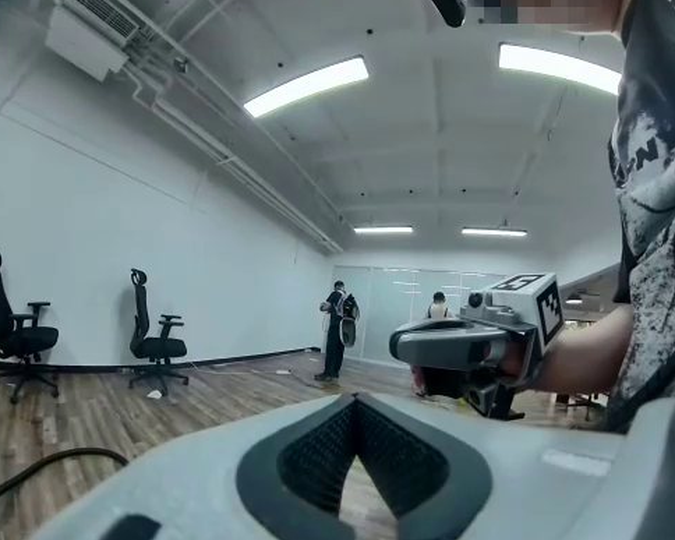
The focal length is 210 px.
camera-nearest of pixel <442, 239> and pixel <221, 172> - Pixel <221, 172>.
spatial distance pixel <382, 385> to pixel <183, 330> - 3.06 metres.
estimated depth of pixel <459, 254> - 4.54 metres.
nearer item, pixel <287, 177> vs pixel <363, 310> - Pixel <287, 177>.
